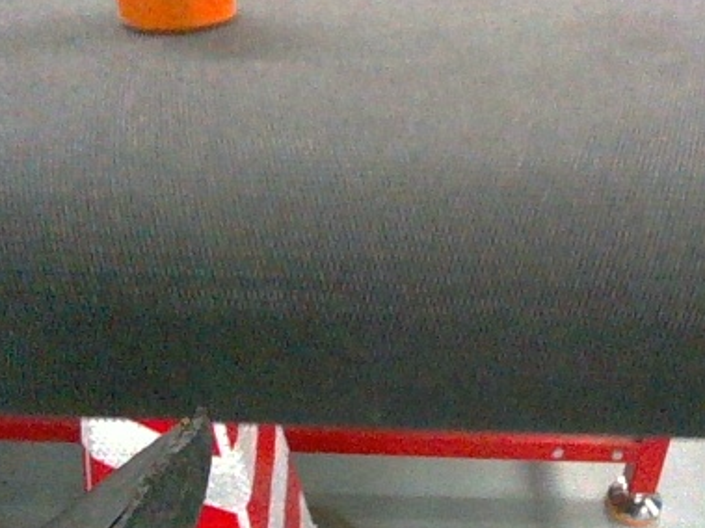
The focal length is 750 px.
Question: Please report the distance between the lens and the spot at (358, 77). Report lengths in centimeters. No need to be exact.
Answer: approx. 23 centimeters

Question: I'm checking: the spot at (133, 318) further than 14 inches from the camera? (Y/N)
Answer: N

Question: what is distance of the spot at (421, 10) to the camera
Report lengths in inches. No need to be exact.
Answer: approx. 12 inches

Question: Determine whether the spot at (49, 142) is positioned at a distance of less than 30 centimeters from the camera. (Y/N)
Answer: Y

